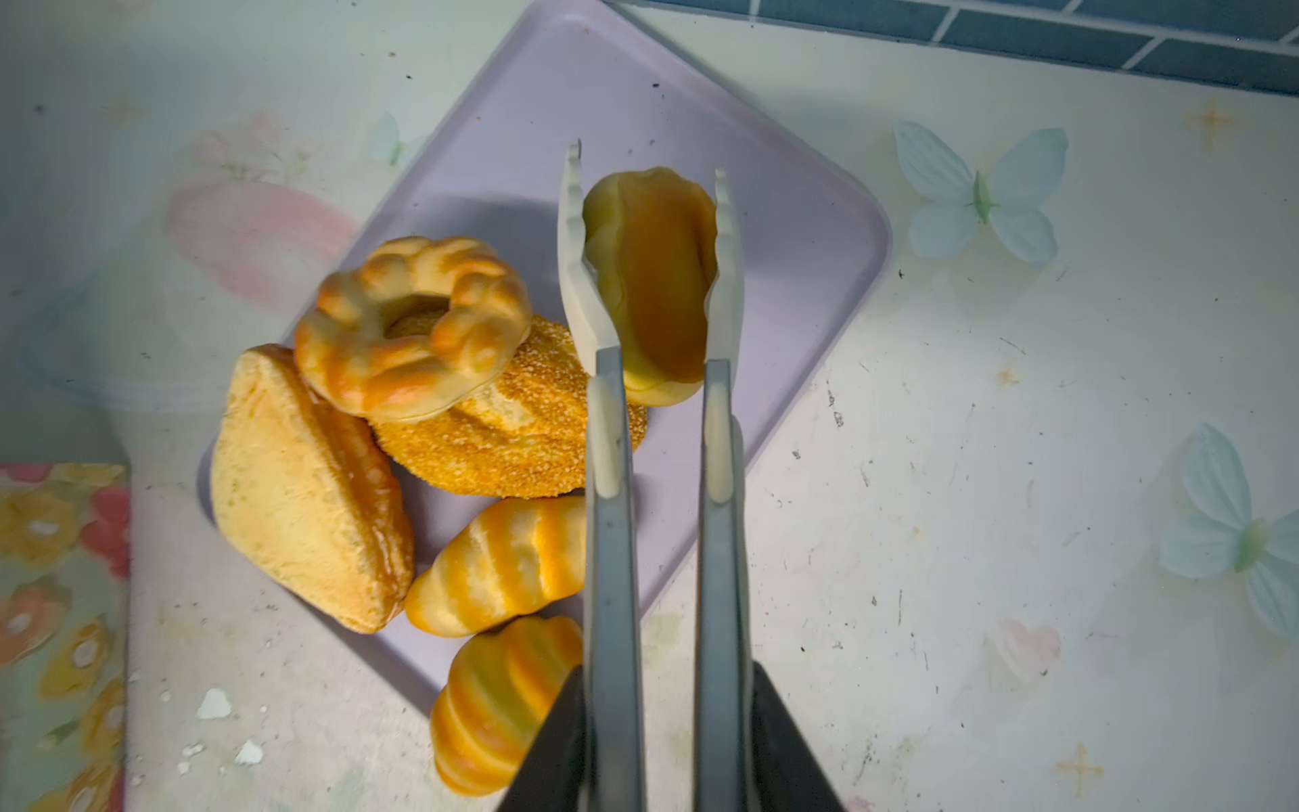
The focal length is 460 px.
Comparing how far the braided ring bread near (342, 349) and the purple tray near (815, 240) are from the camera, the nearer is the braided ring bread.
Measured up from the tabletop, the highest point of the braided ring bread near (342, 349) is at 91 mm.
